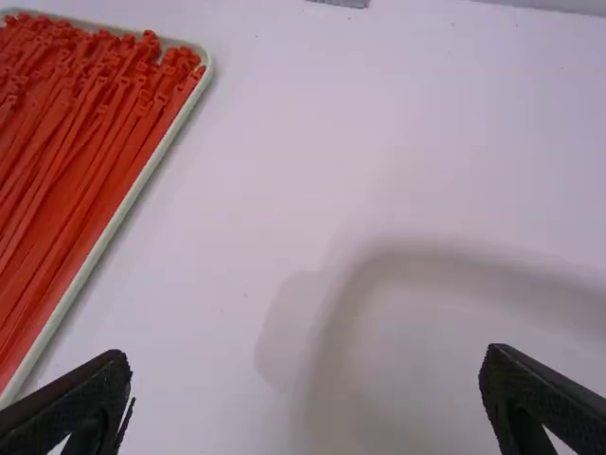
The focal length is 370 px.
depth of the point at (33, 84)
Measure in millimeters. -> 323 mm
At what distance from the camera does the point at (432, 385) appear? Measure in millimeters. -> 201 mm
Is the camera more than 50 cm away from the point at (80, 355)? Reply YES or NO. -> NO
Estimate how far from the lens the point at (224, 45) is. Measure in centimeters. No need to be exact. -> 33 cm
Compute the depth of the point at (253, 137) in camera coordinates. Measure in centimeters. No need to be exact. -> 29 cm
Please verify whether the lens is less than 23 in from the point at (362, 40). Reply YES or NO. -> YES
